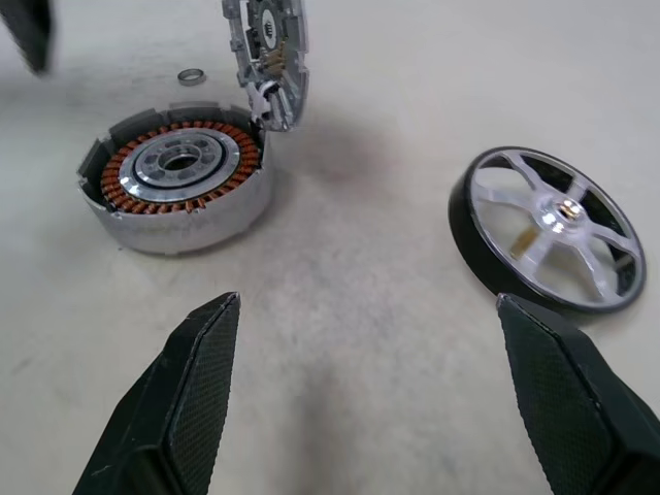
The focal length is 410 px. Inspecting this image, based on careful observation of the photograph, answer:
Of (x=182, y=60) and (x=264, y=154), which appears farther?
(x=182, y=60)

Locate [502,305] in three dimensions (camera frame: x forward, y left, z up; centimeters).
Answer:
(10.0, -4.3, -1.5)

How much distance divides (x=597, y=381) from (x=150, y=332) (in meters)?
0.13

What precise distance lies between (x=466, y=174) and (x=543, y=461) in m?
0.10

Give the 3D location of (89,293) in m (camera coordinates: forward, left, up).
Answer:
(0.155, 0.092, -0.018)

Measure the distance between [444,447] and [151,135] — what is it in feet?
0.56

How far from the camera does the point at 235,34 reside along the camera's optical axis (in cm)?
17.1

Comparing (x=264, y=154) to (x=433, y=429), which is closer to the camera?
(x=433, y=429)

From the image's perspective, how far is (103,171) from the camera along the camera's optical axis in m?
0.17

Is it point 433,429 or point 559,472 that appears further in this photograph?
point 433,429

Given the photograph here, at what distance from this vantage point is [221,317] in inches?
3.52

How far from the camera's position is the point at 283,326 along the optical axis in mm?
144

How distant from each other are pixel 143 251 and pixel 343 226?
0.09m

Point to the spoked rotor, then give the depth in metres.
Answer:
(547, 232), 0.140 metres

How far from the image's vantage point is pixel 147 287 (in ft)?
0.52

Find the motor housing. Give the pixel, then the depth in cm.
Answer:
[176,190], 15.9 cm

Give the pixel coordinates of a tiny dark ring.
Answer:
(191, 75)

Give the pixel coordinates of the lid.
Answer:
(270, 57)

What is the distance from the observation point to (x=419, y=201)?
0.613 feet

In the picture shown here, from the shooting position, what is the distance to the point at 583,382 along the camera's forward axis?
0.07 m

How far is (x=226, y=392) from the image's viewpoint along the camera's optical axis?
92mm
